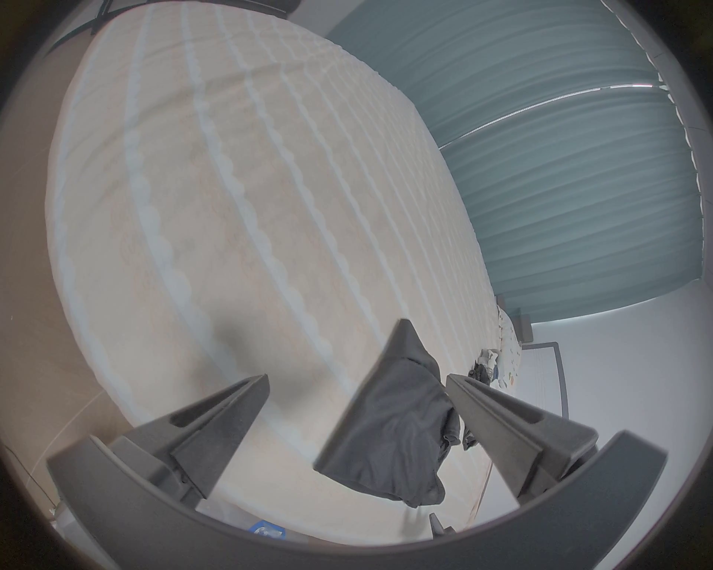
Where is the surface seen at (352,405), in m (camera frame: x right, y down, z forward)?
(-0.003, 0.130, 0.188)

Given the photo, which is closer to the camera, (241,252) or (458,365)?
(241,252)

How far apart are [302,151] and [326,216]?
0.303 ft

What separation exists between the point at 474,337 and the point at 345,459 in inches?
24.28

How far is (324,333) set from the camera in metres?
0.185

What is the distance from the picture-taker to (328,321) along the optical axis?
192 mm

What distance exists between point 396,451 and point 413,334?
0.519 feet

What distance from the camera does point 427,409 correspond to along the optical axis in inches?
9.64

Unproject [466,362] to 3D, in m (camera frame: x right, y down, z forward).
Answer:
(0.325, 0.226, 0.495)

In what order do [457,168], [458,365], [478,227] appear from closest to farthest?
[458,365] < [457,168] < [478,227]

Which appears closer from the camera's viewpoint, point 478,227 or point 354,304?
point 354,304

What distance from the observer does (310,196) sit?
20.5 centimetres

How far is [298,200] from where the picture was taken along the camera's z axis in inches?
7.57

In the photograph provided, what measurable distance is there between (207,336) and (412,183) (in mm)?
506

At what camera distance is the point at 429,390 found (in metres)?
0.249

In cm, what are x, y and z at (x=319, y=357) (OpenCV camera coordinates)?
(-3.5, 6.8, 17.5)

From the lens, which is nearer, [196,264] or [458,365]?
[196,264]

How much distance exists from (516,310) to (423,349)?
6.197 feet

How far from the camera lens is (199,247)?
117 mm

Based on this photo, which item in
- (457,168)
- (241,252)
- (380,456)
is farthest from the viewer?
(457,168)

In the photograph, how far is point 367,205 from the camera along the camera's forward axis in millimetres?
280

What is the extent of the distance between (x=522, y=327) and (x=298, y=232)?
1943 millimetres

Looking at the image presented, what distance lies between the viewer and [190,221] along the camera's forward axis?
0.114 m
